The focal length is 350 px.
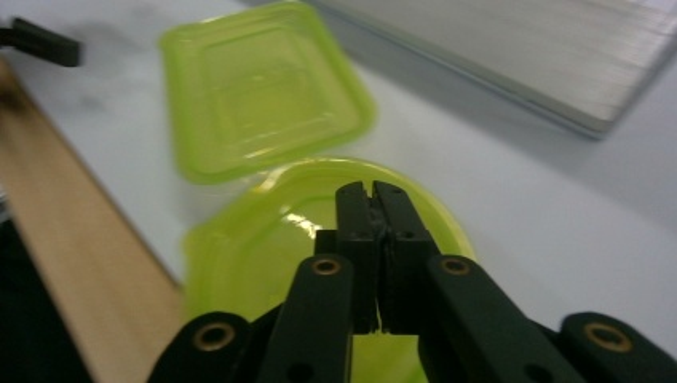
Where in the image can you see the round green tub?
[264,246]

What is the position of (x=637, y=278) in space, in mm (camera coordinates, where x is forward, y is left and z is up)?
(179, -155, -45)

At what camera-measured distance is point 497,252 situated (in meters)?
0.191

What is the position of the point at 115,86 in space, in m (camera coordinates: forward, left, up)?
(0.292, 0.189, 0.088)

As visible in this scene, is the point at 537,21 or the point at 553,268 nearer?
the point at 553,268

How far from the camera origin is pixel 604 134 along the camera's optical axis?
0.738 ft

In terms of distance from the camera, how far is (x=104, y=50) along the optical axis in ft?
1.059

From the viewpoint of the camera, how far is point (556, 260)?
187 mm

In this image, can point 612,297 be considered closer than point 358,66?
Yes

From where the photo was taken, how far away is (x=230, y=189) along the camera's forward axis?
0.750ft

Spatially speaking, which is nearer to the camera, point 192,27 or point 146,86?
point 192,27

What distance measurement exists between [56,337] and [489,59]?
1.209 feet

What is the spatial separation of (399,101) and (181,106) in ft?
0.496

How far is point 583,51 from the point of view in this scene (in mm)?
256

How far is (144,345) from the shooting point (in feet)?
0.619

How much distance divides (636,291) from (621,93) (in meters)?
0.136

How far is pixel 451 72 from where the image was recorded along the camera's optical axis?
0.900ft

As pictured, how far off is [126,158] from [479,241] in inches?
9.59
